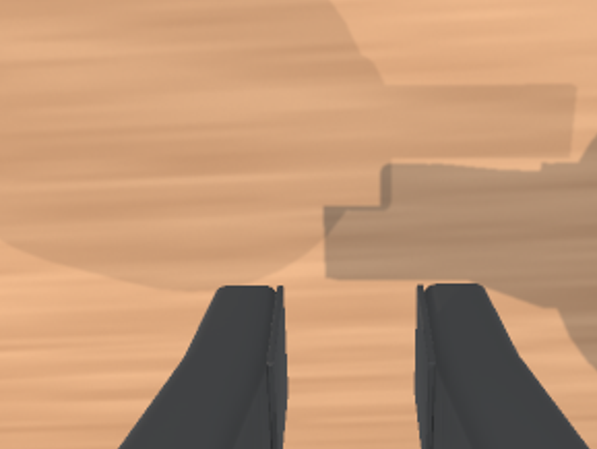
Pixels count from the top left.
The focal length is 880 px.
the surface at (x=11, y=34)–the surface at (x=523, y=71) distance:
9.7 cm.
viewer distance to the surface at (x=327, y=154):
17.4 cm.
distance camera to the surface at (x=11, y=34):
16.8 cm.
